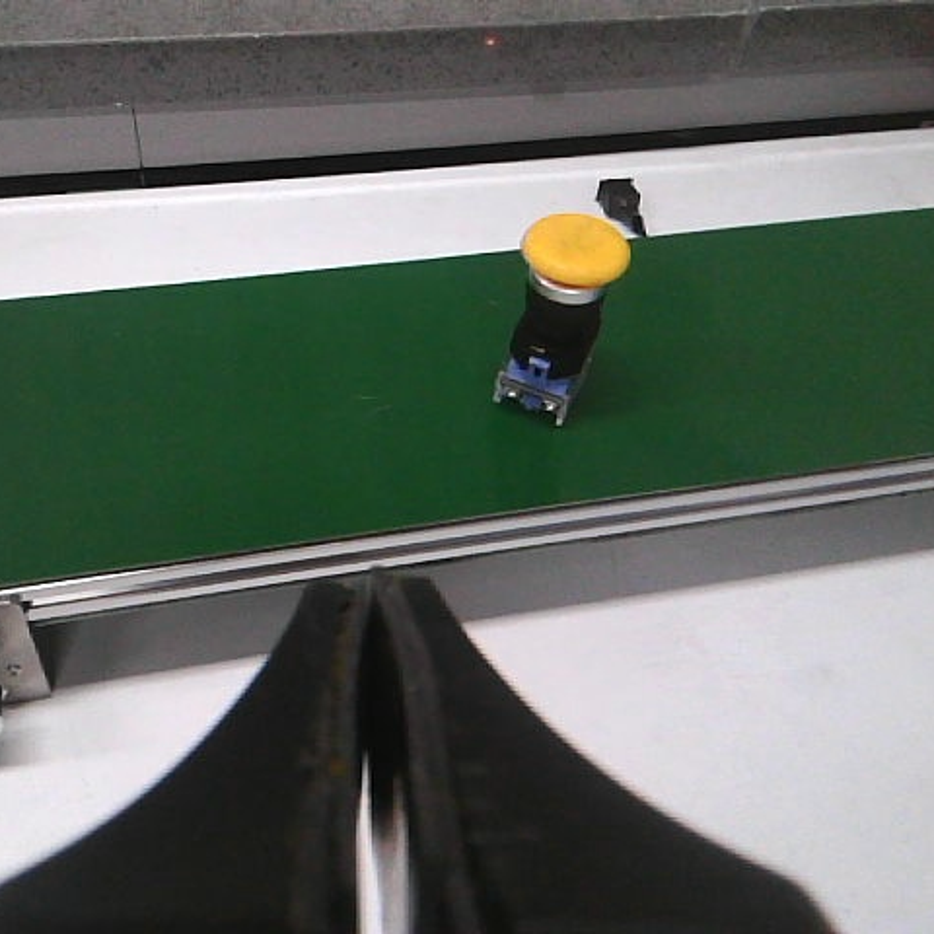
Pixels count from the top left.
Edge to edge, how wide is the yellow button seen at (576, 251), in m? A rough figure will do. 0.04 meters
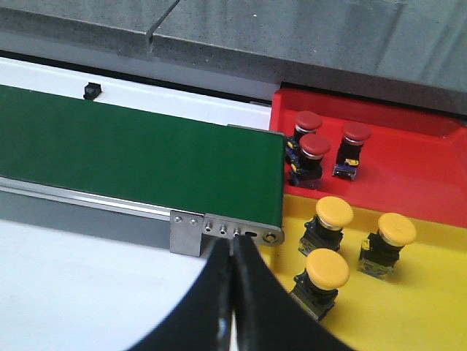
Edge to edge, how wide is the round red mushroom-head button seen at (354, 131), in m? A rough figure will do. 0.04 meters
